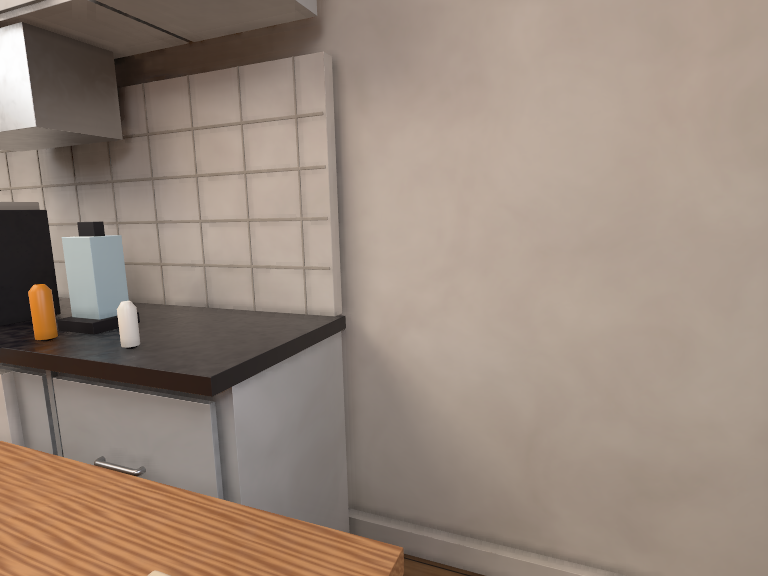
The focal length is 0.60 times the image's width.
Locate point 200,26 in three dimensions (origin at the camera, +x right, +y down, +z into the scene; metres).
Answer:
(-0.628, -0.895, 1.610)

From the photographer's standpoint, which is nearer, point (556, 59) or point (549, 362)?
point (556, 59)

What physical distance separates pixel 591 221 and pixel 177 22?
1495 mm

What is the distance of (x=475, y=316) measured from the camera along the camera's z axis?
161.6 cm

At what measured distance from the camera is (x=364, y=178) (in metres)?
1.694

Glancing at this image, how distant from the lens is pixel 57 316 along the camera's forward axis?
1873 mm

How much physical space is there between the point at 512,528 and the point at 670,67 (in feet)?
5.102

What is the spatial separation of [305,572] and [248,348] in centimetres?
71.2

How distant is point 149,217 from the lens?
6.618 feet

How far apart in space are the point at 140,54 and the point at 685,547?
2.730 meters

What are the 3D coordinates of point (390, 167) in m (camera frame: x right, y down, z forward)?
(0.023, -0.423, 1.650)

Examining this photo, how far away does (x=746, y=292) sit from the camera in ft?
4.294

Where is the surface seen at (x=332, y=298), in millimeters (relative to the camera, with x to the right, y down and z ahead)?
(-190, 39, 1731)

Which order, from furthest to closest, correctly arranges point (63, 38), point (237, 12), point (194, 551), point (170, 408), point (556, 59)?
point (63, 38)
point (237, 12)
point (556, 59)
point (170, 408)
point (194, 551)

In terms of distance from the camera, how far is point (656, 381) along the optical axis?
1.431 m

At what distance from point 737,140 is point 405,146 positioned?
0.949m

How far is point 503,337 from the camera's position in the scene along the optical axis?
1.590 meters

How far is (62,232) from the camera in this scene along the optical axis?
224.7 cm

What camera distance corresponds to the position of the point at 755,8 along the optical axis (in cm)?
120.7

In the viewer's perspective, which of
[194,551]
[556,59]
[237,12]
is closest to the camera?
[194,551]

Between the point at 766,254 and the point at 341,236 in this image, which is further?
the point at 341,236

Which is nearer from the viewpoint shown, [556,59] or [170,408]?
[170,408]

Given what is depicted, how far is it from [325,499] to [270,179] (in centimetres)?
118.4
